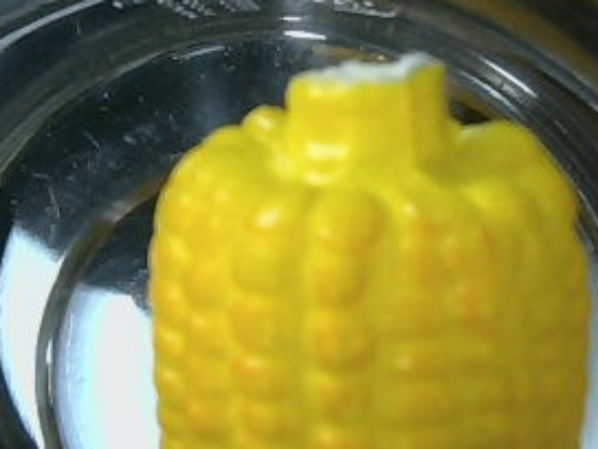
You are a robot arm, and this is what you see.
<question>So how far away from us is the spot at (427,302) in this picture? Measure in cm. Just the number.</question>
<answer>10</answer>
<question>Out of the spot at (170,428) and the spot at (152,161), which is closer in?</question>
<answer>spot at (170,428)</answer>
<question>Of the spot at (157,260) and the spot at (423,31), which sits deeper in the scene?</question>
<answer>spot at (423,31)</answer>
<question>What's the camera depth reading for the spot at (319,245)? Measure in cm. Just the number.</question>
<answer>10</answer>
<question>Tell me the distance from the camera to the spot at (150,115). Measure in cm. Just the number.</question>
<answer>26</answer>
<question>How far is it from the spot at (157,260) over to the spot at (170,428)? Measure in cm. Just the number.</question>
<answer>2</answer>
